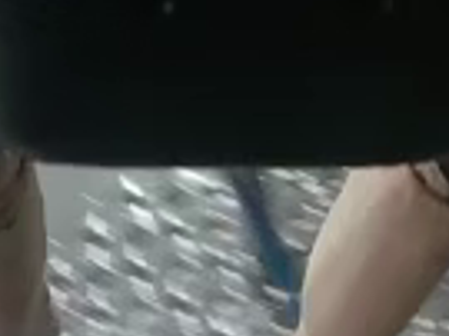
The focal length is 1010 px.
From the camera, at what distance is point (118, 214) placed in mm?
349

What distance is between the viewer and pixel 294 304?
321mm

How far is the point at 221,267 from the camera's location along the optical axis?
33.2cm

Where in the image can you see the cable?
(274, 247)

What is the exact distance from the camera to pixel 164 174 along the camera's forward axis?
0.356 m

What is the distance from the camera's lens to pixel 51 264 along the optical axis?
34.1 cm
